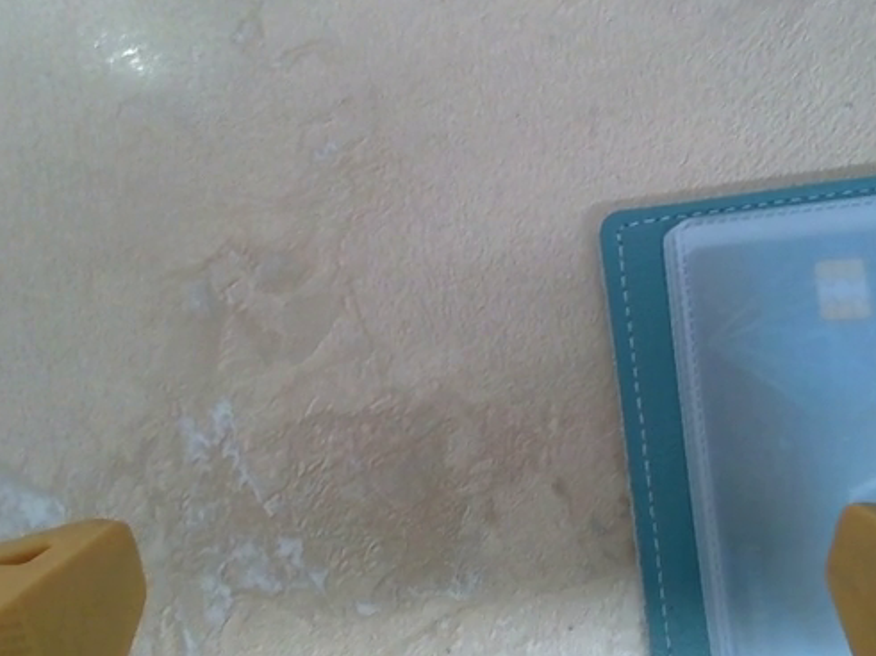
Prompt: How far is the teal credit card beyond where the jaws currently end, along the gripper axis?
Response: 39 millimetres.

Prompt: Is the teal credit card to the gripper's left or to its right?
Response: Right.

